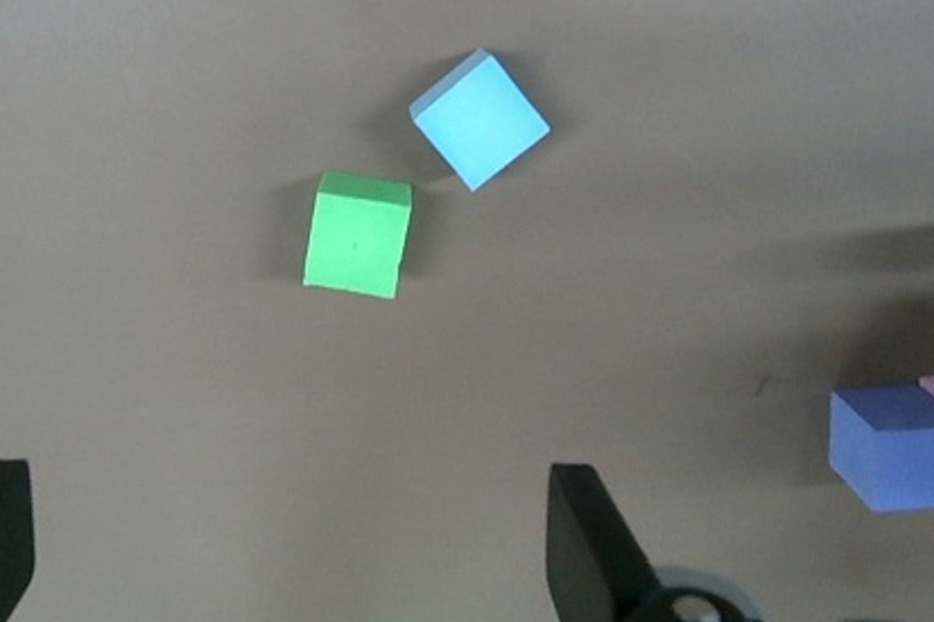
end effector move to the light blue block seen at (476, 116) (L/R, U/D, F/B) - 3.5in to the right / 2.8in up / 14.8in forward
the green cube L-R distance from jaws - 0.8in to the right
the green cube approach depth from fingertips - 15.2in
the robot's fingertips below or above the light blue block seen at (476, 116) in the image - below
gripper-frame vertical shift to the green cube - 0.3in up
